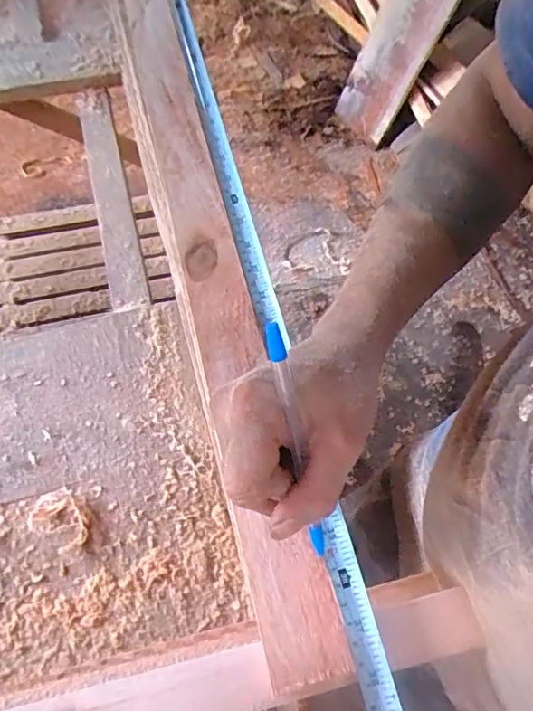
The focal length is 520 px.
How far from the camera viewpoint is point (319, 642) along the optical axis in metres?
0.26

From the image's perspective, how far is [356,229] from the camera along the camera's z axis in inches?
65.36

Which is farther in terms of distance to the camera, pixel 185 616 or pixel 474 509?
pixel 185 616

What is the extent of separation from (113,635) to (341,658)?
21.5 cm

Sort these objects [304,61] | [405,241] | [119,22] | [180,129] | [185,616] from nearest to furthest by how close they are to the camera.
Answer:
1. [405,241]
2. [185,616]
3. [180,129]
4. [119,22]
5. [304,61]

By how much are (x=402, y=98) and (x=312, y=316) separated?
0.82 metres

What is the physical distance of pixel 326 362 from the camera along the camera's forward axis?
271 mm

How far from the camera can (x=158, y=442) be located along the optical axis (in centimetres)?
47.7

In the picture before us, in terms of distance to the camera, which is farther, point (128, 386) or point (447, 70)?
point (447, 70)

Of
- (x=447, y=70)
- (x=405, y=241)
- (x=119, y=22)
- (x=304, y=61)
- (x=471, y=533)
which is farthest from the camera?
(x=304, y=61)

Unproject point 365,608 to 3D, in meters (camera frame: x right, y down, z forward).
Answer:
(0.054, 0.139, 0.276)

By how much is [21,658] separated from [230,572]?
169 millimetres

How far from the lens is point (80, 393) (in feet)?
1.67

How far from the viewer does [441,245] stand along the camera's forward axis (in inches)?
12.98

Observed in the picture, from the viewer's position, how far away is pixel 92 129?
27.41 inches

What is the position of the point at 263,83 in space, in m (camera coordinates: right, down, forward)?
(-0.008, -1.003, 1.983)

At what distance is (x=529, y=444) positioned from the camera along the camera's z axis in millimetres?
241

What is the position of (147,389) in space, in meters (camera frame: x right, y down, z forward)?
(-0.116, 0.034, 0.506)

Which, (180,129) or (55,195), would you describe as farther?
(55,195)

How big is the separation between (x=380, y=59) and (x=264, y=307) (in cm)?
166.0

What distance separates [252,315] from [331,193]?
4.873ft

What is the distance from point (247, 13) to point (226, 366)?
7.637 ft

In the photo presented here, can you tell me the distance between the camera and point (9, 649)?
1.288 ft
